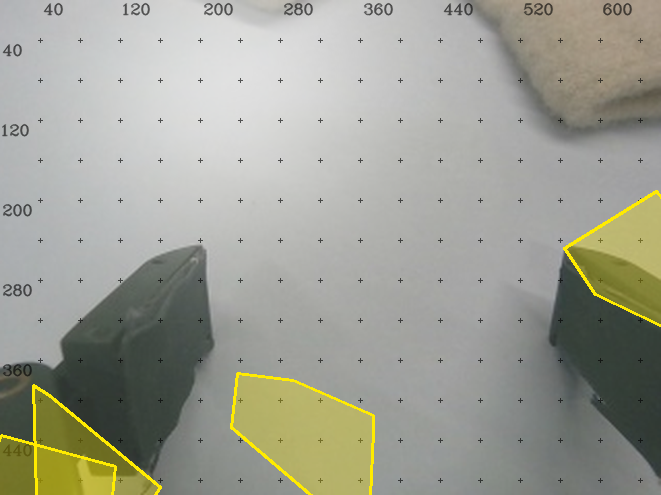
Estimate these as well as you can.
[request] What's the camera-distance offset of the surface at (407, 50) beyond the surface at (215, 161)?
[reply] 0.022 m
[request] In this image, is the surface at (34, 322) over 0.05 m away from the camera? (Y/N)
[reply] Y
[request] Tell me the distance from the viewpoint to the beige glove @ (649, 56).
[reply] 0.122 m
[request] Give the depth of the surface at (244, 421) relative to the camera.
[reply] 0.096 m
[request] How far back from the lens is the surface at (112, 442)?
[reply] 0.064 m
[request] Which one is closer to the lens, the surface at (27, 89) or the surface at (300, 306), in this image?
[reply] the surface at (300, 306)
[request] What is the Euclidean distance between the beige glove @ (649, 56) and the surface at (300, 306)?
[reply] 0.118 m
